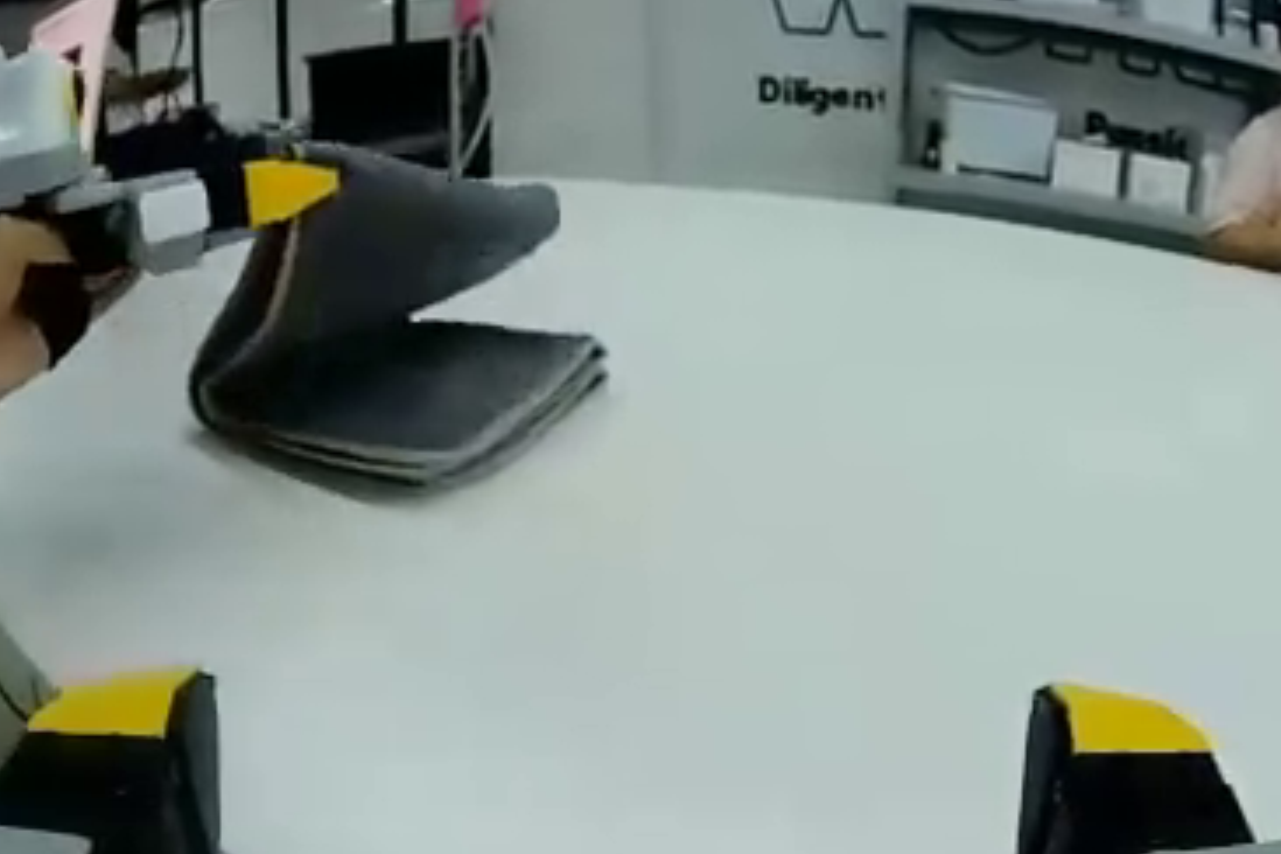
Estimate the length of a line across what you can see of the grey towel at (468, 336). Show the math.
Physical size ≈ 21.6 cm
Edge pixels: (231, 290), (599, 362)
Size in the image = sqrt((599 - 231)^2 + (362 - 290)^2) = 375 px
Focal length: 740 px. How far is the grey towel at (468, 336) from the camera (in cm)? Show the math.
Distance = focal length * physical size / size in the image = 740 * 21.6 / 375 = 42.6 cm
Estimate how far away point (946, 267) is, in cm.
76.6
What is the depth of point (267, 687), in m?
0.217
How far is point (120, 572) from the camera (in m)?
0.267
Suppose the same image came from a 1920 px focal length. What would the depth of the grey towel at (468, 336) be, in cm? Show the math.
Distance = focal length * physical size / size in the image = 1920 * 21.6 / 375 = 110.6 cm
